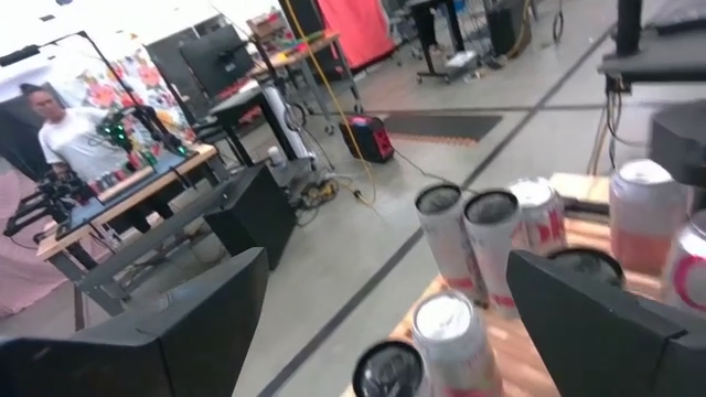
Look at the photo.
Is the horizontal gap from the red cola can at (537, 197) to the left edge bigger than half the image width?
Yes

If the gripper's shell got scuffed by the white can at (491, 210), which side, right or left in the camera's view, would the scuff least likely be on?
Left

